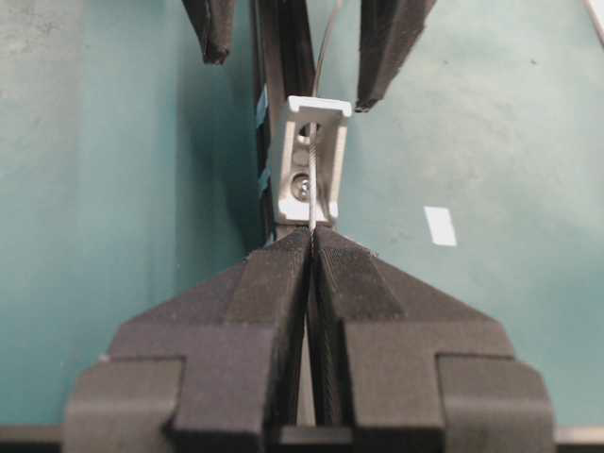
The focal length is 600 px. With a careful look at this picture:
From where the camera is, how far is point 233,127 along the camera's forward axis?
244 millimetres

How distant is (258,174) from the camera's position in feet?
0.769

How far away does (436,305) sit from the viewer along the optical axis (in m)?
0.073

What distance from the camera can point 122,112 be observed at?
0.769 ft

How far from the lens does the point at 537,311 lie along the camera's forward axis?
3.93 inches

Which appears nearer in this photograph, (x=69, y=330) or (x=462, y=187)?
(x=69, y=330)

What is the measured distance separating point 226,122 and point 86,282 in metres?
0.133

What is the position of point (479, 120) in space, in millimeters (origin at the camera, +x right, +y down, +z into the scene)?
(88, -48, 282)

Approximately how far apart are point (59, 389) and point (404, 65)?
0.212 meters

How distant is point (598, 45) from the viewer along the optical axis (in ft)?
1.106

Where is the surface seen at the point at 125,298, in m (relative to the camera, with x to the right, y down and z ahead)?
(-0.037, 0.017, 0.132)

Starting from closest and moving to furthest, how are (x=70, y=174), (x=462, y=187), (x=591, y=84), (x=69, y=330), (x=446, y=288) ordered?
(x=69, y=330) < (x=446, y=288) < (x=70, y=174) < (x=462, y=187) < (x=591, y=84)

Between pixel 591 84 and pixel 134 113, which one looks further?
pixel 591 84

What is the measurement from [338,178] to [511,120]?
0.142 m

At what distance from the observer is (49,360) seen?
0.330 ft

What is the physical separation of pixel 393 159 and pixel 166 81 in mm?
100

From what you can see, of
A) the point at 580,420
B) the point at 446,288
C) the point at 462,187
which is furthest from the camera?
the point at 462,187

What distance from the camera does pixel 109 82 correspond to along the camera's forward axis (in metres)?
0.240

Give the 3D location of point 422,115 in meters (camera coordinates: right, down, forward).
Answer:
(0.060, -0.049, 0.275)

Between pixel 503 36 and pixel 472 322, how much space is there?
0.294 m

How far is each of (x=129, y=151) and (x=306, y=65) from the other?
73mm

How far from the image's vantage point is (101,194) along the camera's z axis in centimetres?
21.4

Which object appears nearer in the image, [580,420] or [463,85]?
[580,420]
